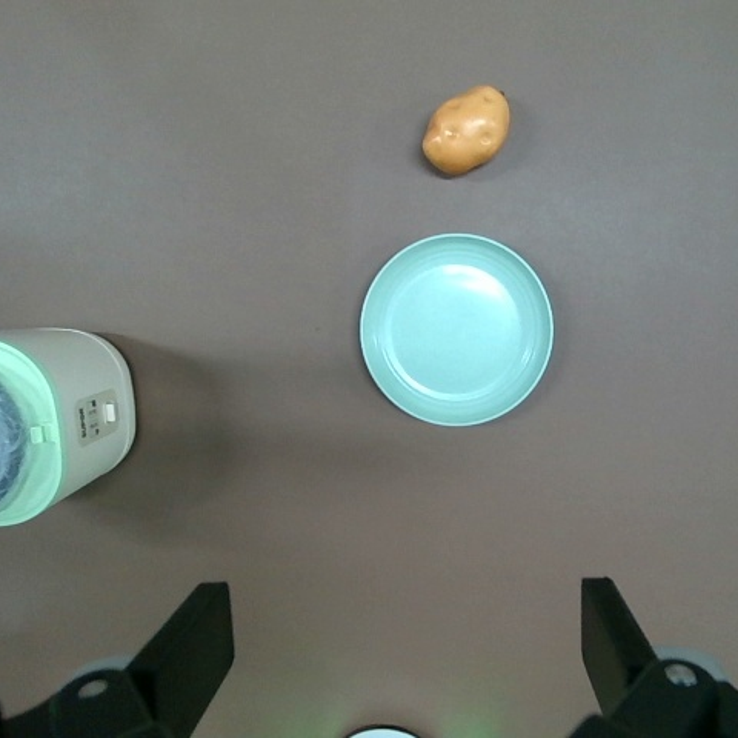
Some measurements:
Q1. Which item is narrower across in real life, the green plate at (x=458, y=311) or the potato?
A1. the potato

Q2. Where the green plate at (x=458, y=311) currently is, that's where the potato at (x=465, y=137) should go; what's the move in the camera's left/right, up/down and forward/back directions? No need to be exact.
A2. left by 0 cm, then down by 16 cm, then forward by 6 cm

